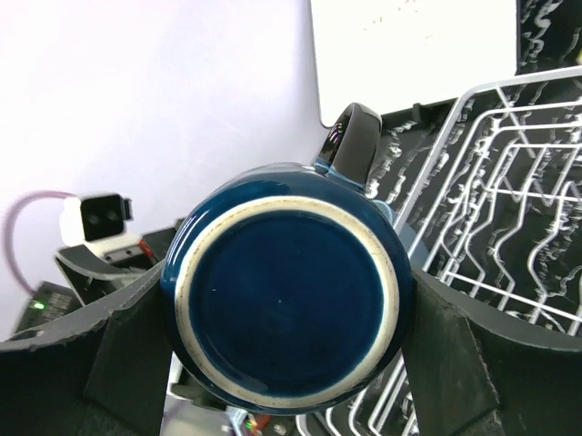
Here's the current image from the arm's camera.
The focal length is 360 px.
I need the depth offset of pixel [296, 133] relative to pixel [509, 104], please.
33.9 cm behind.

Quick one: depth of pixel [111, 400]?
I'd estimate 8.1 cm.

As seen in the photo, which lies farther from the camera: pixel [146, 67] or pixel [498, 117]?
Probably pixel [146, 67].

Less than 30 cm between the lens and pixel [419, 137]? (yes/no)
No.

